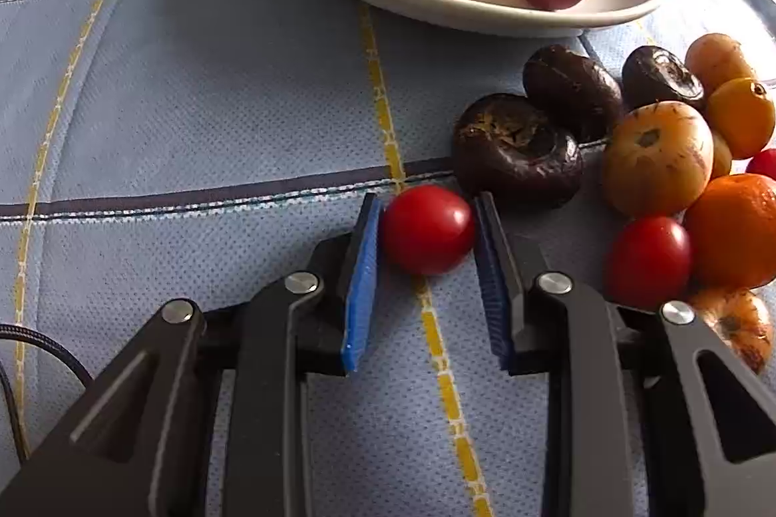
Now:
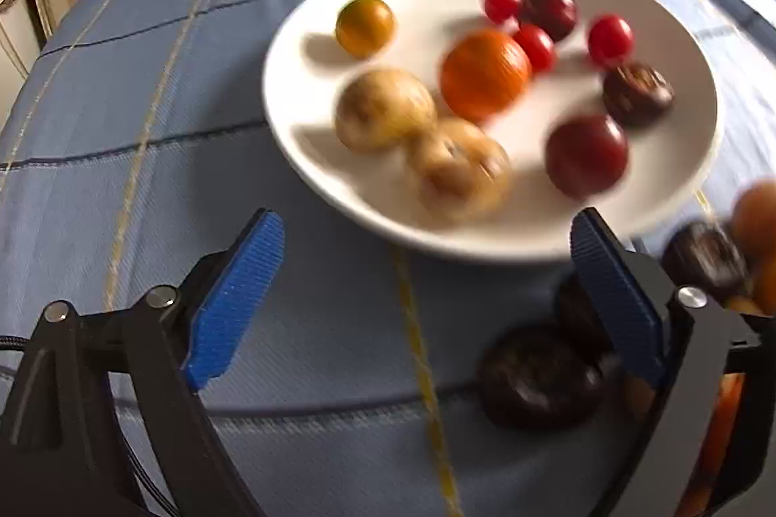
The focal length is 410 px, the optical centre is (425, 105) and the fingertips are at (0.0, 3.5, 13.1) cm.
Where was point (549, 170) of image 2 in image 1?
out of view
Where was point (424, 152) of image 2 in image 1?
out of view
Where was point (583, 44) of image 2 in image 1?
out of view
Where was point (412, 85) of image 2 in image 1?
out of view
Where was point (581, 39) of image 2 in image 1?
out of view
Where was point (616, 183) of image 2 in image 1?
[578, 2]
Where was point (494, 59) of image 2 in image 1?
out of view
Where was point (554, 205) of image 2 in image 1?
[522, 5]
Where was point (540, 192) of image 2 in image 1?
out of view
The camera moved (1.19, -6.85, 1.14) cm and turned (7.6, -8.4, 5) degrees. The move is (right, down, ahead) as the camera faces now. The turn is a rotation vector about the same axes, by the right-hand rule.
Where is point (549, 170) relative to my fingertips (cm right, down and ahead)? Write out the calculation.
Match in image 1: out of view, so can't triangulate
Depth by eye ≈ 16.8 cm
Right of the camera ≈ 5.3 cm
Down from the camera ≈ 2.8 cm
From the fingertips = (right, down, depth) - fingertips = (5.3, 2.8, 16.8) - (0.0, 3.5, 13.1) = (5.3, -0.7, 3.7) cm
Between the fingers? no
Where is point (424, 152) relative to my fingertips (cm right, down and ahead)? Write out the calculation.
Match in image 1: out of view, so can't triangulate
Depth by eye ≈ 16.1 cm
Right of the camera = (x - centre x) × depth / focal length = (424 - 425) × 16.1 / 410 = 0.0 cm
Down from the camera = (y - centre y) × depth / focal length = (152 - 105) × 16.1 / 410 = 1.8 cm
From the fingertips = (right, down, depth) - fingertips = (0.0, 1.8, 16.1) - (0.0, 3.5, 13.1) = (0.0, -1.7, 3.0) cm
Between the fingers? no
